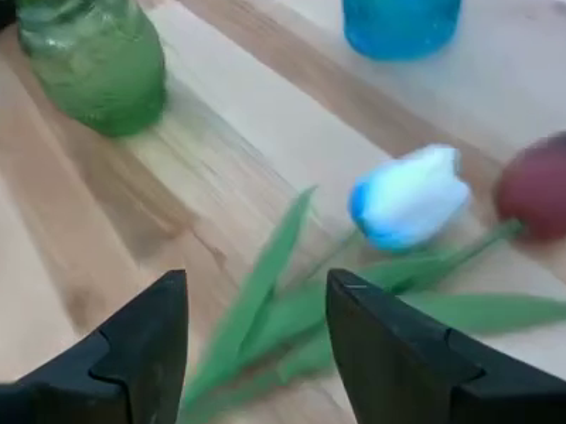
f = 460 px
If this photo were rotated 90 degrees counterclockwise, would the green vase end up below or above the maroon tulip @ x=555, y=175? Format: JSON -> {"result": "below"}
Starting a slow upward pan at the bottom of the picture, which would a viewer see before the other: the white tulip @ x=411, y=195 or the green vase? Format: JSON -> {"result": "the white tulip"}
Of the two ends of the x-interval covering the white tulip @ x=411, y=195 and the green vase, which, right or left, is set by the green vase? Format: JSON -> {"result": "left"}
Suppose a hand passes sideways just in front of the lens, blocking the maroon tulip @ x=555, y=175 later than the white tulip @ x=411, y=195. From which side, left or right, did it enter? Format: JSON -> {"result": "left"}
